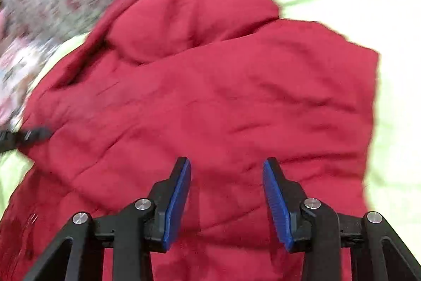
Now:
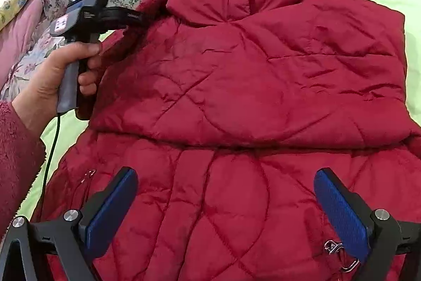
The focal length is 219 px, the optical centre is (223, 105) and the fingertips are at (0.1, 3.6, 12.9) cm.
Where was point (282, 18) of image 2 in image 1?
[223, 56]
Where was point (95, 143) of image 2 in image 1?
[37, 186]
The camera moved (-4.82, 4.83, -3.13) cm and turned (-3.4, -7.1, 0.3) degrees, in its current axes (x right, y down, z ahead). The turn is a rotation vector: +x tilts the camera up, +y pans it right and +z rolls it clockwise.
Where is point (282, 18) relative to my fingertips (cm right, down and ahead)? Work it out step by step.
Same point in image 1: (223, 56)
Lens distortion: too large to triangulate
Estimated depth ~ 22.5 cm
Right of the camera ~ 6.5 cm
Down from the camera ~ -9.7 cm
Offset = (right, down, depth) - fingertips = (6.5, -9.7, 22.5) - (0.1, 3.6, 12.9) = (6.4, -13.3, 9.6) cm
Would closing now pinch that exact spot? no
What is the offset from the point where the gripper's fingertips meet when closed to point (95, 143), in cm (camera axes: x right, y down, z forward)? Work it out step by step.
Same point in image 1: (37, 186)
Lens distortion: too large to triangulate
Estimated depth ~ 28.3 cm
Right of the camera ~ -19.3 cm
Down from the camera ~ 5.7 cm
Offset = (right, down, depth) - fingertips = (-19.3, 5.7, 28.3) - (0.1, 3.6, 12.9) = (-19.4, 2.1, 15.4) cm
Would closing now pinch that exact spot? no
